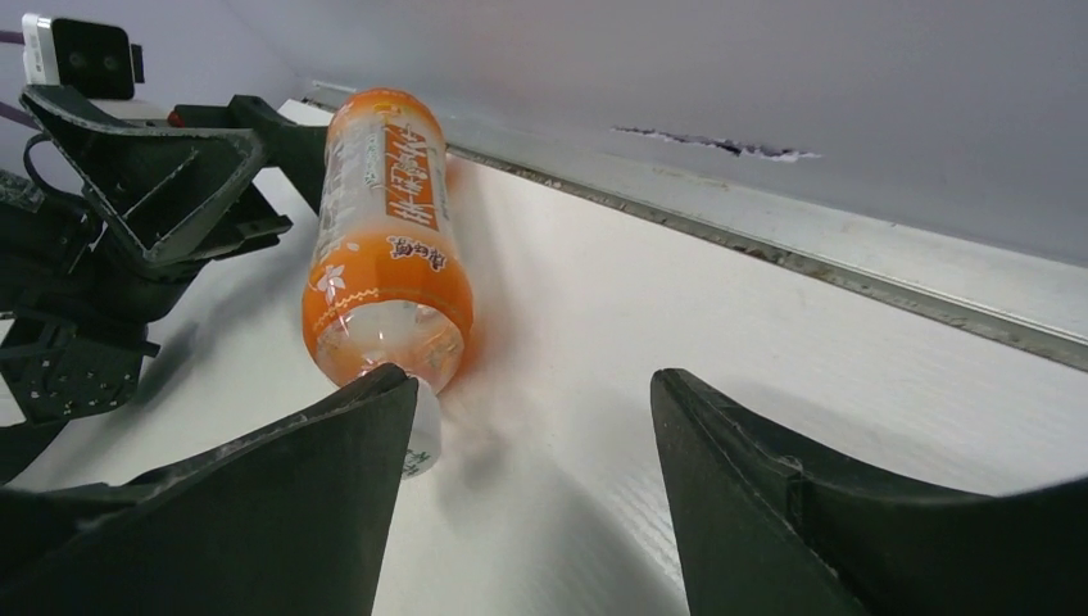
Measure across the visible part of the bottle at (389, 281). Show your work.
True size ≈ 5.7 cm
Opposite edges: (312, 270), (472, 294)
Size in pixels = √((472 − 312)² + (294 − 270)²) = 162 px
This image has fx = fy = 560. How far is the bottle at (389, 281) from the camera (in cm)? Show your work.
Distance = focal length × true size / size in pixels = 560 × 5.7 / 162 = 19.7 cm
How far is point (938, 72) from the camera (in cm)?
12.9
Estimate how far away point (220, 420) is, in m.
0.32
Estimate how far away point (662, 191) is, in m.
0.24
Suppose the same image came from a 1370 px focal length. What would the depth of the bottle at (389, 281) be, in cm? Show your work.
Distance = focal length × true size / size in pixels = 1370 × 5.7 / 162 = 48.2 cm
